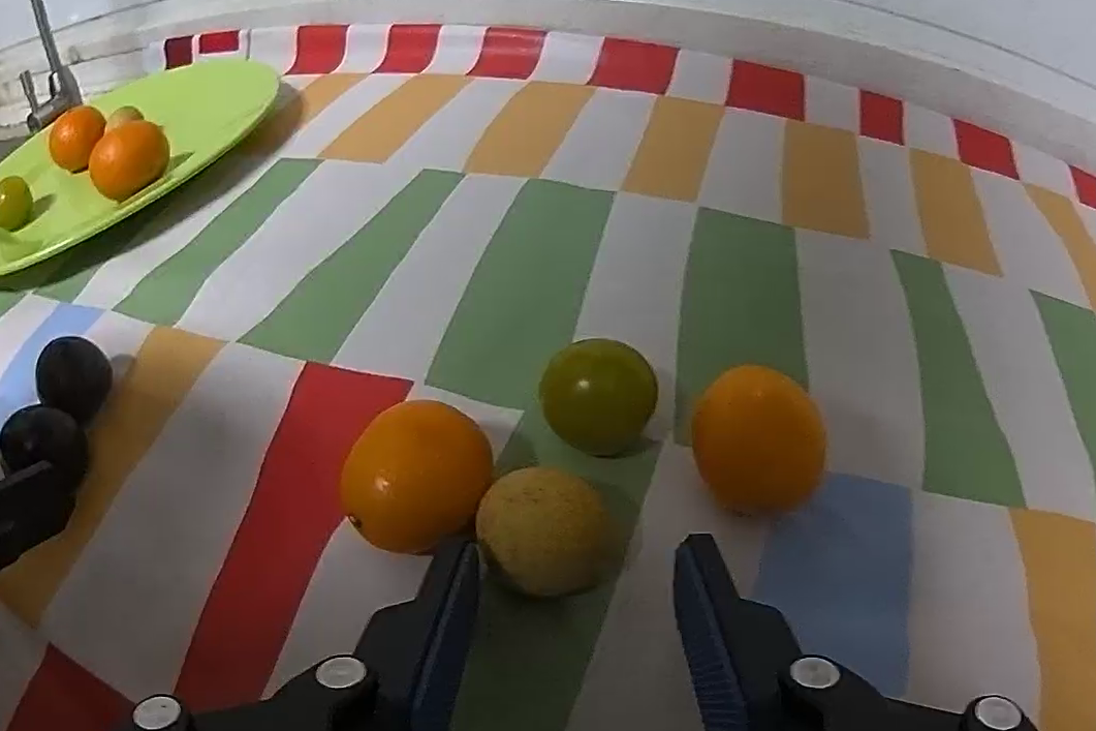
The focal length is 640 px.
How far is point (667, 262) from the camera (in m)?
0.214
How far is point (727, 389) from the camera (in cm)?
14.5
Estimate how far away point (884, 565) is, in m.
0.139
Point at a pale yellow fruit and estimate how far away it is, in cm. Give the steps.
Pixel: (543, 528)
Edge pixels: (522, 467), (569, 594)
Size in pixels = √((569 - 522)² + (594 - 467)²) = 135 px
True size ≈ 2.8 cm
Depth = focal length · true size / size in pixels = 640 · 2.8 / 135 = 13.3 cm
